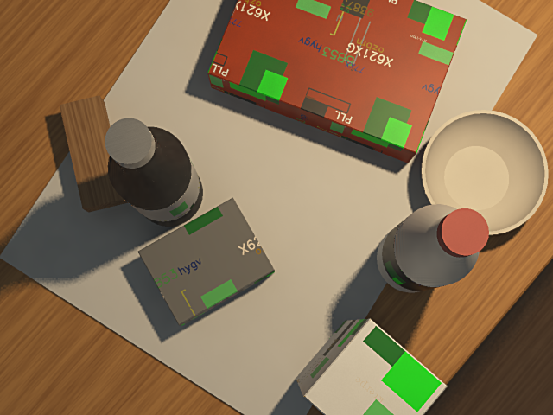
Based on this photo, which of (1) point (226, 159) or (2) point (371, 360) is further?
(1) point (226, 159)

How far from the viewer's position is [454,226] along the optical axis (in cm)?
57.6

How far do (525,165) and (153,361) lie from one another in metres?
0.369

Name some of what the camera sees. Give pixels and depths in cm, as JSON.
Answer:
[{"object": "bottle", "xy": [153, 172], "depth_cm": 62.9}]

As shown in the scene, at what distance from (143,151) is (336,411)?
0.206 metres

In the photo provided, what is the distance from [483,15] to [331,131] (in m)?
0.179

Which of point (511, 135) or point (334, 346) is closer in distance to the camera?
point (334, 346)

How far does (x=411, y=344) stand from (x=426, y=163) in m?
0.158

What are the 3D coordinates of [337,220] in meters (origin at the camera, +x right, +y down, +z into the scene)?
(0.054, 0.011, 0.809)

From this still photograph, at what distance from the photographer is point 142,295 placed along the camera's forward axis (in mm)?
800

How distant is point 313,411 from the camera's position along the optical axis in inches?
31.11

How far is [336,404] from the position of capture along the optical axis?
1.909 ft

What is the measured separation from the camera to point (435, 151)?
31.44 inches

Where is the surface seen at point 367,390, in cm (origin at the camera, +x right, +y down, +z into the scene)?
(5.8, 11.7, 58.3)

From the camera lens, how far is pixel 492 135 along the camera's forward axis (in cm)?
80.7

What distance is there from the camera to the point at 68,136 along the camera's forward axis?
2.598 ft

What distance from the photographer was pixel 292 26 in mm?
781
